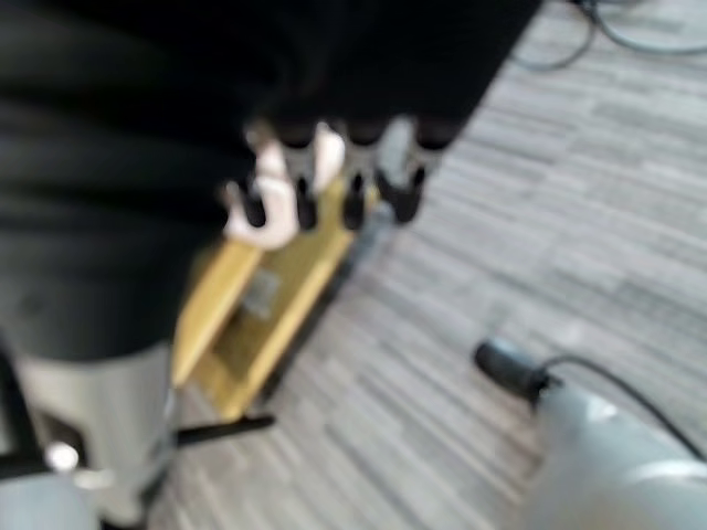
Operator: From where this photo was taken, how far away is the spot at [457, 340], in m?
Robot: 0.694m
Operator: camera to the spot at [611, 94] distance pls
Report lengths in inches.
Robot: 27.5in
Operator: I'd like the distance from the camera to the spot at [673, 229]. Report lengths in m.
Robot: 0.595m
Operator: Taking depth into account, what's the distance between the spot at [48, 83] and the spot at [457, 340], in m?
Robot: 0.714m
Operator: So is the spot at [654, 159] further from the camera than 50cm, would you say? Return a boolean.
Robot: true
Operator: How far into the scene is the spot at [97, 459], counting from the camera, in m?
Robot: 0.160m
